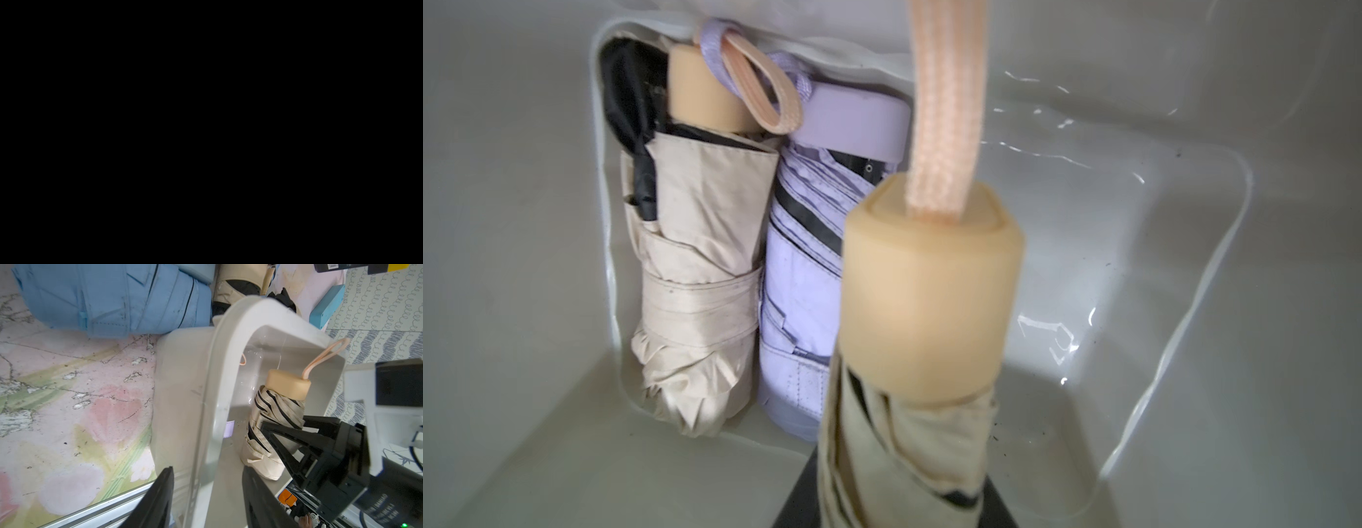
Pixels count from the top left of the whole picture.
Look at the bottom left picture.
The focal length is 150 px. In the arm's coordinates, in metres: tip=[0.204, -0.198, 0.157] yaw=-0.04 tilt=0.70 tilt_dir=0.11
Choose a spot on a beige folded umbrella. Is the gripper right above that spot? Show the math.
Beige folded umbrella: at (262, 461)
Spot straight below the gripper: (208, 476)
Offset right in the picture ~ 0.135 m
Offset up in the picture ~ -0.097 m, ignoring height (the point only appears above the landing spot because of the viewpoint)
Picture right, in the arm's axes = (cos(yaw), sin(yaw)) = (cos(-0.04), sin(-0.04)) = (0.999, -0.040)
Picture up, in the arm's axes = (-sin(yaw), cos(yaw)) = (0.040, 0.999)
Move = offset right * picture right + offset up * picture up = 0.135 * (0.999, -0.040) + (-0.097) * (0.040, 0.999) = (0.131, -0.102) m
Goal = tip + move = (0.204, -0.198) + (0.131, -0.102) = (0.335, -0.300) m
Distance to move = sqrt(0.131**2 + (-0.102)**2) = 0.166 m
Lined up (within 0.02 m)? 0.166 >= 0.02, so no
